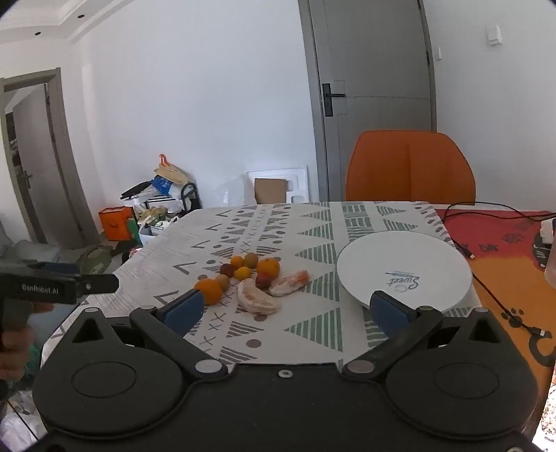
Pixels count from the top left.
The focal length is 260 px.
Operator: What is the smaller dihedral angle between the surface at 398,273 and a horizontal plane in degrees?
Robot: 1
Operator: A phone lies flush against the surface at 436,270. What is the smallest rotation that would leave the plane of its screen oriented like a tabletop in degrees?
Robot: 25
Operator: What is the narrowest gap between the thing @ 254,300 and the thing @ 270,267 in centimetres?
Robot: 1.4
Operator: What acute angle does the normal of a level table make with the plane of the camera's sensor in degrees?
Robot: 28
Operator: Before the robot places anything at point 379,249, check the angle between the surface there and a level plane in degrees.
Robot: 34
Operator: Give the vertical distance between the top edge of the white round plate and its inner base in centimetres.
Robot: 3.3
